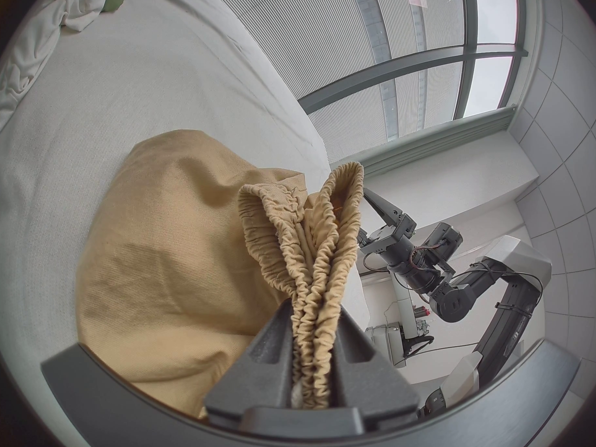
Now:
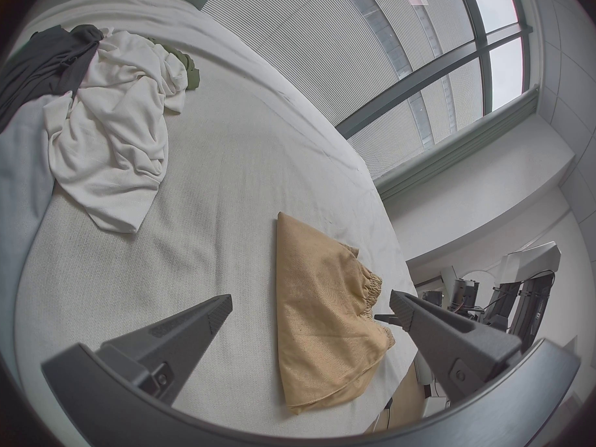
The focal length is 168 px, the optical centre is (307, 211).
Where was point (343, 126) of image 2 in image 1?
[306, 101]
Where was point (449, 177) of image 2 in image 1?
[407, 174]
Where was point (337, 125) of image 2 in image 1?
[300, 99]
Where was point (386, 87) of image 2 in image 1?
[359, 69]
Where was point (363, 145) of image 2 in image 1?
[325, 125]
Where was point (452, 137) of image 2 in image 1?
[417, 134]
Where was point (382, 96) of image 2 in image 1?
[354, 77]
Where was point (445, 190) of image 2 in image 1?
[400, 185]
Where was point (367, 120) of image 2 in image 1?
[332, 98]
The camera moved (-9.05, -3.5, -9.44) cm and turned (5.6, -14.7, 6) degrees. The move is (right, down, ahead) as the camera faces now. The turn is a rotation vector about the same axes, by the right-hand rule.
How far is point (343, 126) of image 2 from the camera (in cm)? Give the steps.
Same point in image 1: (306, 101)
Lens distortion: too large to triangulate
Estimated depth: about 132.2 cm
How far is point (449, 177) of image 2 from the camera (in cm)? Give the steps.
Same point in image 1: (407, 174)
Lens distortion: too large to triangulate
Estimated depth: about 155.6 cm
